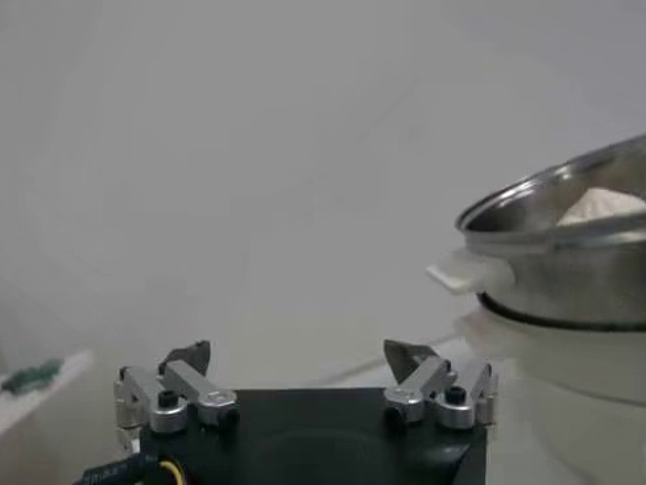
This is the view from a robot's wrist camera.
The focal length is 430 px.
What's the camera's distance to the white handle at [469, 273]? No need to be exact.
approximately 33 centimeters
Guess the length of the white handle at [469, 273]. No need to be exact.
approximately 7 centimeters
